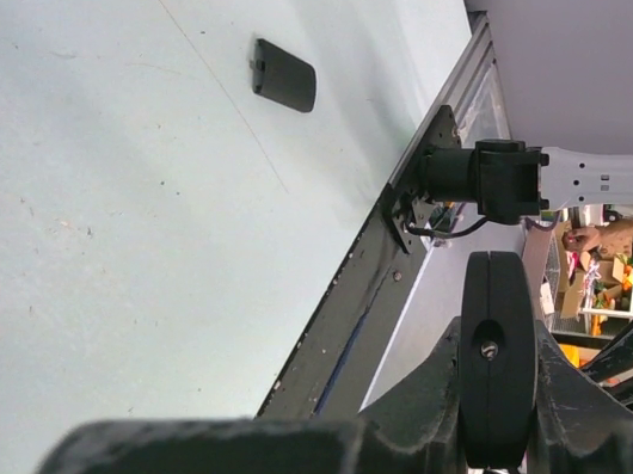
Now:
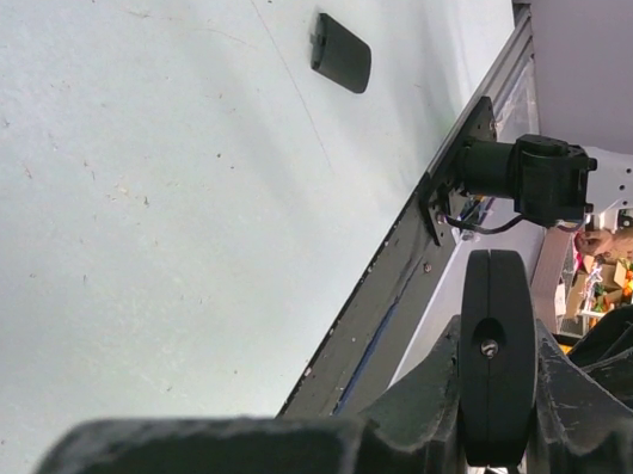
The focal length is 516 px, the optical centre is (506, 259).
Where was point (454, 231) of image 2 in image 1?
[424, 238]
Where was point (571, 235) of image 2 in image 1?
[552, 234]
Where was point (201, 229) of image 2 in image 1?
[150, 255]
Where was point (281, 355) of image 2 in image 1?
[246, 370]
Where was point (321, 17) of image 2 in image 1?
[259, 42]
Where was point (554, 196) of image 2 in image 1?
[510, 193]
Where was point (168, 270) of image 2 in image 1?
[119, 296]
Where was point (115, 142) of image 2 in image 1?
[51, 178]
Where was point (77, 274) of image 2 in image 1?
[22, 305]
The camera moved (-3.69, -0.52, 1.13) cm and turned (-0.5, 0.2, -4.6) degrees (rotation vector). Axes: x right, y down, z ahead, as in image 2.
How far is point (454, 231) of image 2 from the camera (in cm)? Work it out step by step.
In image 1: (424, 238)
Lens distortion: small
Without the rotation = (424, 238) rotated by (0.5, -0.2, 4.6) degrees = (424, 227)
Shift in x = 424 - 454 = -30 px
Pixels from centre = 424 - 506 = -82 px
Depth = (focal length × move right - pixels from centre × move ahead) / shift = (516 × (-3.69) - (-82) × 1.13) / (-30) = (-1904.04 - (-92.66)) / (-30) = -1811.38 / (-30) = 60.4 cm
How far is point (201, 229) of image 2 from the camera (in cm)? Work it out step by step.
In image 1: (150, 255)
Lens distortion: small
Without the rotation = (150, 255) rotated by (0.5, -0.2, 4.6) degrees = (149, 222)
Shift in x = 149 - 201 = -52 px
Pixels from centre = 149 - 506 = -357 px
Depth = (focal length × move right - pixels from centre × move ahead) / shift = (516 × (-3.69) - (-357) × 1.13) / (-52) = (-1904.04 - (-403.41)) / (-52) = -1500.63 / (-52) = 28.9 cm
